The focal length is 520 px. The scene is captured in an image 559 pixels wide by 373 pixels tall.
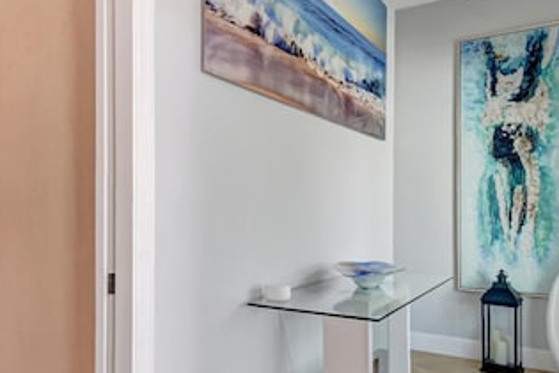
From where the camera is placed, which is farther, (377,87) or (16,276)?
(377,87)

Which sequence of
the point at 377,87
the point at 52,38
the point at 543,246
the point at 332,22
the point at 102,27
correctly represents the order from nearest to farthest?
the point at 102,27 < the point at 52,38 < the point at 332,22 < the point at 377,87 < the point at 543,246

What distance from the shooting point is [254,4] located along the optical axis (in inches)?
73.5

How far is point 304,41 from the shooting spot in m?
2.20

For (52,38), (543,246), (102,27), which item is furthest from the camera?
(543,246)

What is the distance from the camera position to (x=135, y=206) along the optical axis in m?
1.34

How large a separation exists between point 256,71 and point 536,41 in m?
2.69

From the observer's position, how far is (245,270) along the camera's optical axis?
1.81 metres

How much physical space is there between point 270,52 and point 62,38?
0.74 m

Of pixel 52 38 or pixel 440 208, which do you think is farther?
pixel 440 208

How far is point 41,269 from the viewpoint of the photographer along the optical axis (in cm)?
164

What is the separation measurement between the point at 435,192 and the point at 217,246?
9.18 feet

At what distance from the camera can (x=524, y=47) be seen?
12.6 ft

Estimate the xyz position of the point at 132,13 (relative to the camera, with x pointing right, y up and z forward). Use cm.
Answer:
(-39, 45, 137)

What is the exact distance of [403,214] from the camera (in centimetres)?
420

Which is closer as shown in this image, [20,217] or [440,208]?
[20,217]

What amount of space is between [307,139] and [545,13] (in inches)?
97.5

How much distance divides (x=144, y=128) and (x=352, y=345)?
3.56 feet

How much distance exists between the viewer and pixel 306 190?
7.36ft

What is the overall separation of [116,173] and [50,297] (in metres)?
0.55

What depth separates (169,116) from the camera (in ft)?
4.88

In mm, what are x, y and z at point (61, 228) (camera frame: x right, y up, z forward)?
(-700, -134, 1597)

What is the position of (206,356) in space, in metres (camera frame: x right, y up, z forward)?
(-0.23, -0.53, 1.60)
